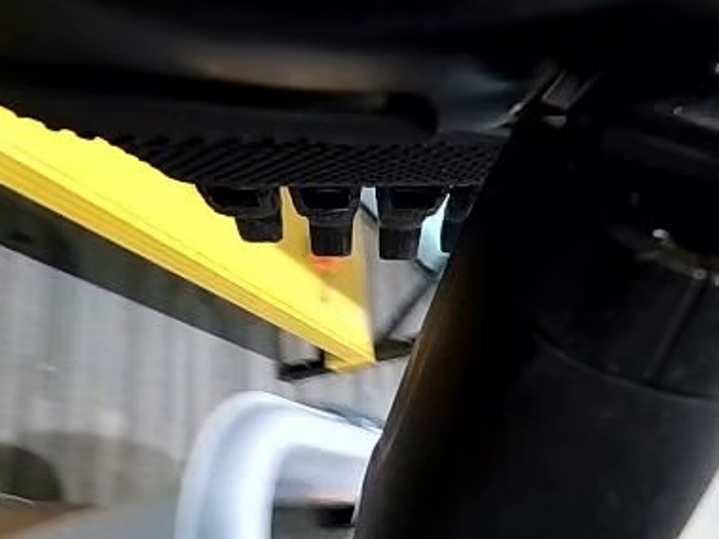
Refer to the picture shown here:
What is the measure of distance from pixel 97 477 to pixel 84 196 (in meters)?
0.325

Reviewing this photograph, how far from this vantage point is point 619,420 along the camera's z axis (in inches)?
2.56

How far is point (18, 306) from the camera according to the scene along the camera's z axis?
62.4 cm

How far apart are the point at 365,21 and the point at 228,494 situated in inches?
7.58

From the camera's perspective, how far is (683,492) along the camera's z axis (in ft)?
0.222

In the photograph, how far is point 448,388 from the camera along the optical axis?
0.239ft

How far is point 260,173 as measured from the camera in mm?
94

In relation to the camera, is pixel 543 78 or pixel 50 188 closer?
pixel 543 78

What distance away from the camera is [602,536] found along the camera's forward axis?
2.76 inches

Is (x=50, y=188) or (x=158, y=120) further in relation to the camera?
(x=50, y=188)

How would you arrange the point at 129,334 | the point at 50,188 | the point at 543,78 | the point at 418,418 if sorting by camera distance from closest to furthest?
the point at 543,78, the point at 418,418, the point at 50,188, the point at 129,334

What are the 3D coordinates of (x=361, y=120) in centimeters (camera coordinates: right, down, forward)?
(0.0, -1.6, 6.4)

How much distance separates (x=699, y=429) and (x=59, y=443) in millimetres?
684

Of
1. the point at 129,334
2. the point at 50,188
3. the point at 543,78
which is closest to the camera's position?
the point at 543,78

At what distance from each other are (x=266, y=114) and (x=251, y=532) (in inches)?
7.14

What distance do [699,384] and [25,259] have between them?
0.714m

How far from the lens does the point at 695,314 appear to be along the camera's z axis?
0.059 metres

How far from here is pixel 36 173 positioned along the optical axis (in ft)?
1.614

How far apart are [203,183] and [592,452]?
0.073m

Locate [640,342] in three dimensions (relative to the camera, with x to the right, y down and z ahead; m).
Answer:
(0.031, 0.008, 0.061)

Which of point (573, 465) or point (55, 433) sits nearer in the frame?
point (573, 465)

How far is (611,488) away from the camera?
68mm

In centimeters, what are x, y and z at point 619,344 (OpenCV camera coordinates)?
(2.9, 0.8, 6.2)
